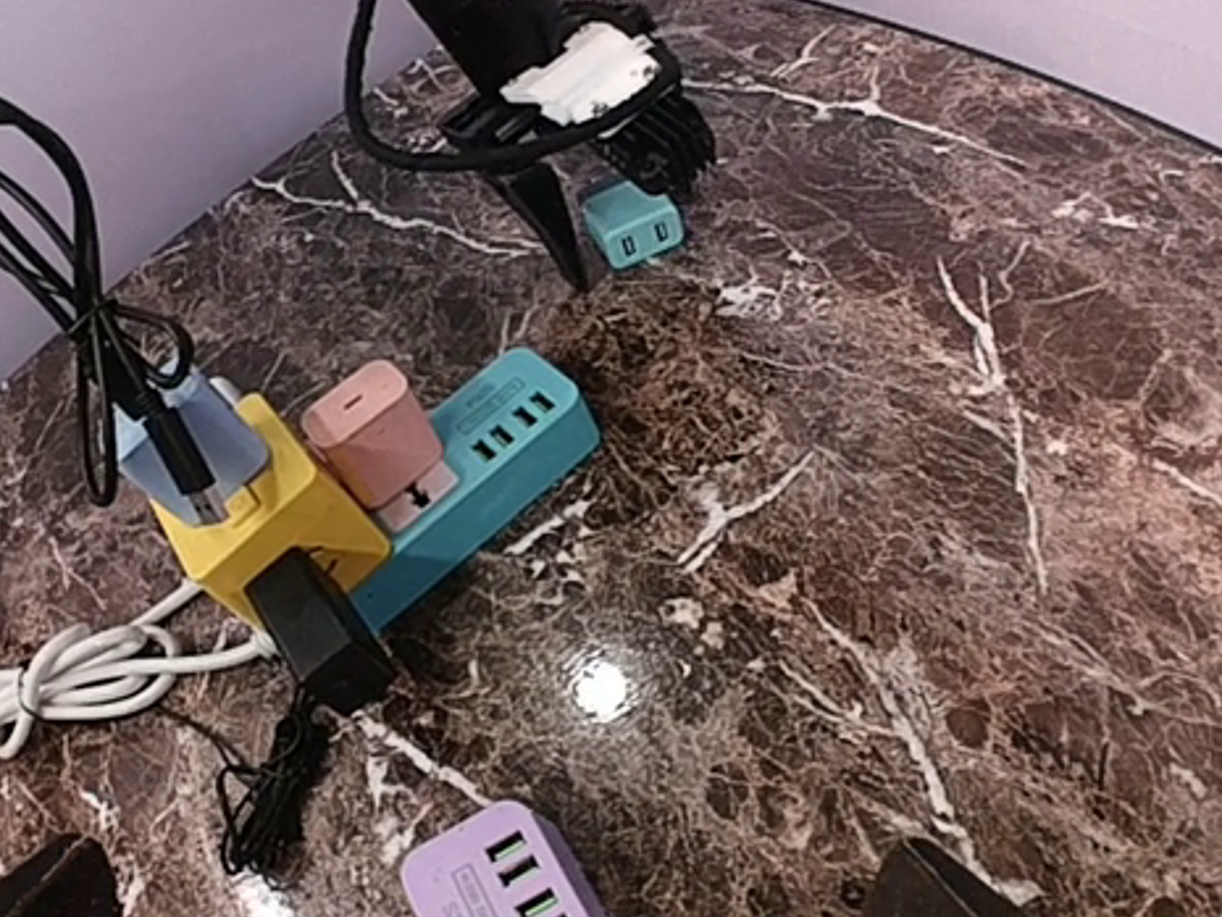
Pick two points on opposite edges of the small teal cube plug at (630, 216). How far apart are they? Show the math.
Real span ≈ 4.0 cm
Edges: (617, 185), (650, 260)
Apparent span = sqrt((650 - 617)^2 + (260 - 185)^2) = 82 px
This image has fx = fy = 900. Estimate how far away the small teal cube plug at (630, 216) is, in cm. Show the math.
Depth = focal length * real span / apparent span = 900 * 4.0 / 82 = 43.9 cm
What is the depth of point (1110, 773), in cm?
22.9
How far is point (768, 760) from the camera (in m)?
0.279
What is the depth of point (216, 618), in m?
0.400
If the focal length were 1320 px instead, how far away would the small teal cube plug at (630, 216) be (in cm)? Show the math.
Depth = focal length * real span / apparent span = 1320 * 4.0 / 82 = 64.4 cm
